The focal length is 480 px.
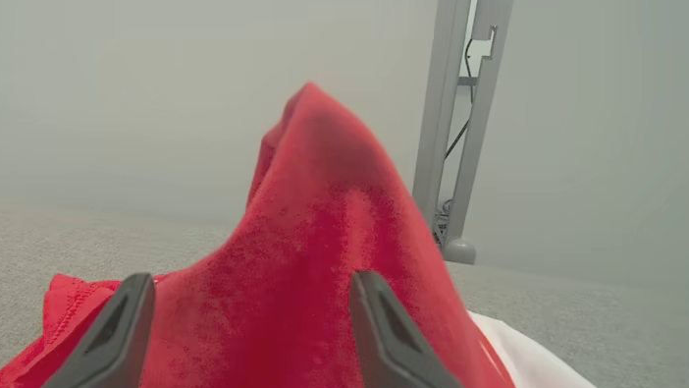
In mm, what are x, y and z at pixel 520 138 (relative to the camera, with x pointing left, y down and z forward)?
(-190, -60, 594)

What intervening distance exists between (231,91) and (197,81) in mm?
46

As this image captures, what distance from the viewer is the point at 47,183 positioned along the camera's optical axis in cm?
68.2

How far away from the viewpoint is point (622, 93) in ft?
1.842

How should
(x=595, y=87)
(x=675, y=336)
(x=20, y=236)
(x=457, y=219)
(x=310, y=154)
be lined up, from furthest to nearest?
(x=457, y=219)
(x=595, y=87)
(x=20, y=236)
(x=675, y=336)
(x=310, y=154)

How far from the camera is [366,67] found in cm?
58.4

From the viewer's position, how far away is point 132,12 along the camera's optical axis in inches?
22.97

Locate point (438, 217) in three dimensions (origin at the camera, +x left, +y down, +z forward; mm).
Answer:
(-115, 31, 650)

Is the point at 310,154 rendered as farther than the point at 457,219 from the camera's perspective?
No

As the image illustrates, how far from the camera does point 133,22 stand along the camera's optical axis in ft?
1.928

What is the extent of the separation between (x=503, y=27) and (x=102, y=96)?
0.492 metres

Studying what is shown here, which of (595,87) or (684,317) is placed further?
(595,87)

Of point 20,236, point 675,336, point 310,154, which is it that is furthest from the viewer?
point 20,236

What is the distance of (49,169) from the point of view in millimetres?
674

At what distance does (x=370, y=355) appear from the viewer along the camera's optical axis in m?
0.088

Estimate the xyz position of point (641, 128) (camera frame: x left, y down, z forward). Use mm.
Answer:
(-300, -65, 570)

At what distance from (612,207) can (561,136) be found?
0.337 feet

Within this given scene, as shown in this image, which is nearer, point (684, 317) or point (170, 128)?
point (684, 317)

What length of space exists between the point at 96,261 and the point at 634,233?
1.895 feet

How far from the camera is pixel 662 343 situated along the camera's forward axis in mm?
295

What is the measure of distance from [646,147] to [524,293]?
0.328m

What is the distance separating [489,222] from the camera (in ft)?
2.091

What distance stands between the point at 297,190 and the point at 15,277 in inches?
11.24
